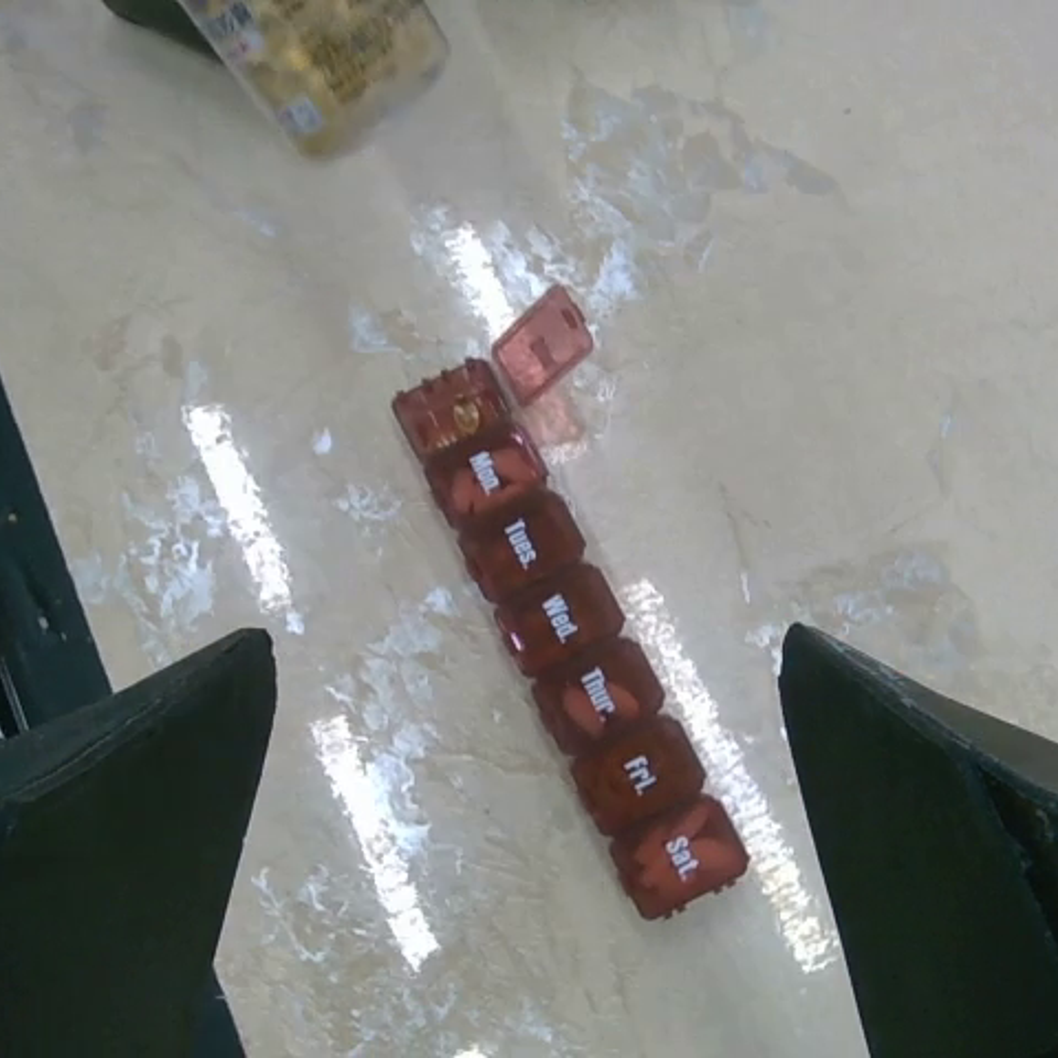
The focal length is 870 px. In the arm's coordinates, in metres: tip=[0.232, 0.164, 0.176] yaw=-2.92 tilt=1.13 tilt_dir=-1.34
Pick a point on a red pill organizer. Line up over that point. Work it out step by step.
Red pill organizer: pixel (679, 858)
Going straight down, the gripper lands at: (542, 704)
Offset right in the image ~ 0.044 m
Offset up in the image ~ -0.049 m
Image right, in the arm's axes = (cos(yaw), sin(yaw)) = (cos(-2.92), sin(-2.92)) = (-0.976, -0.220)
Image up, in the arm's axes = (-sin(yaw), cos(yaw)) = (0.220, -0.976)
Move = offset right * image right + offset up * image up = 0.044 * (-0.976, -0.220) + (-0.049) * (0.220, -0.976) = (-0.054, 0.038) m
New position = tip + move = (0.232, 0.164) + (-0.054, 0.038) = (0.178, 0.202) m
Distance to move = sqrt((-0.054)**2 + 0.038**2) = 0.066 m
Lined up before the move (within 0.02 m)? 0.066 >= 0.02, so no
